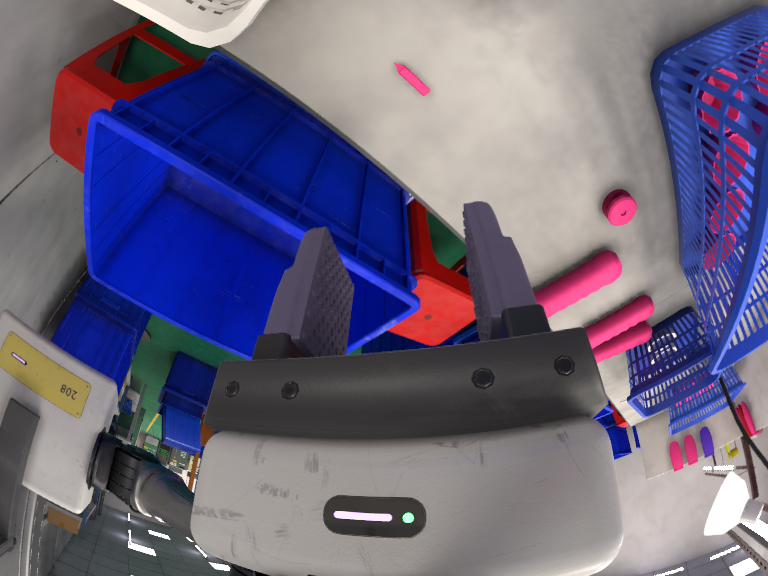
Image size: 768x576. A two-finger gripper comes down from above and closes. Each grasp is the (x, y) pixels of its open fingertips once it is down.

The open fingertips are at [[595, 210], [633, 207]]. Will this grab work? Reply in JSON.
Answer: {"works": true}

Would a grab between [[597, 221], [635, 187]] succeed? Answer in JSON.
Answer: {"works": true}

